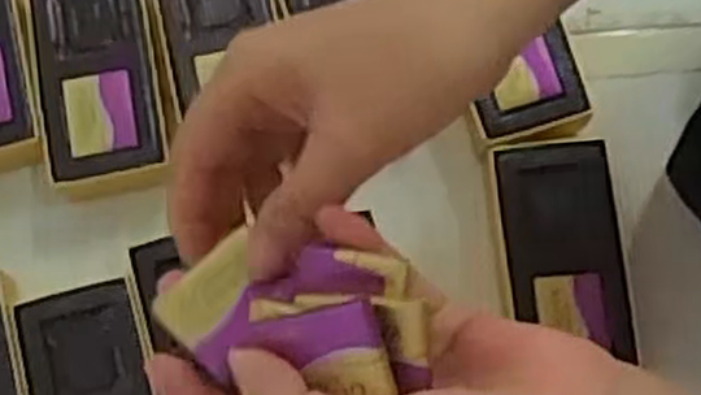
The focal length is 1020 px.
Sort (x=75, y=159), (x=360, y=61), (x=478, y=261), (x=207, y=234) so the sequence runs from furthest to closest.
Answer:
1. (x=478, y=261)
2. (x=75, y=159)
3. (x=207, y=234)
4. (x=360, y=61)

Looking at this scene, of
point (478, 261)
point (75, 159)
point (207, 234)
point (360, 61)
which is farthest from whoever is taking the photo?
point (478, 261)

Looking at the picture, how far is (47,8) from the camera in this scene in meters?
0.49

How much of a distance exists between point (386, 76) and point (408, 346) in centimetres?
7.6

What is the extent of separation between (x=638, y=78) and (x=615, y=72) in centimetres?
1.2

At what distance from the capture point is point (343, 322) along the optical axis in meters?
0.28

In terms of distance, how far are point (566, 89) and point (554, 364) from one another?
23.5 centimetres

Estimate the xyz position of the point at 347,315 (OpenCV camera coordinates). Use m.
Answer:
(-0.001, 0.032, 0.280)

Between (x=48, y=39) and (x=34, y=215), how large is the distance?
85mm

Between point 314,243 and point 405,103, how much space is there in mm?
48

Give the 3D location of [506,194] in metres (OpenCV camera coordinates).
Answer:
(0.072, -0.001, 0.474)

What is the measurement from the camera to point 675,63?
524mm

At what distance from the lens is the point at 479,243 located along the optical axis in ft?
1.73

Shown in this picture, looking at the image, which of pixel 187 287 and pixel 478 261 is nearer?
pixel 187 287

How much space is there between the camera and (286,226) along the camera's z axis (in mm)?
300

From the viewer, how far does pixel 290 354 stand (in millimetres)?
285

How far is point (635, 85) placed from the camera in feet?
1.71

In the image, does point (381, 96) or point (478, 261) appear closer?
point (381, 96)

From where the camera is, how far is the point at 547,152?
47.7 centimetres

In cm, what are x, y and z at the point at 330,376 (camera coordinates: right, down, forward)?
(-0.6, 4.9, 28.1)

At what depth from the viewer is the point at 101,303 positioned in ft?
1.50

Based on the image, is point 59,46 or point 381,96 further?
point 59,46

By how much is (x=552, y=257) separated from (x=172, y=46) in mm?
204
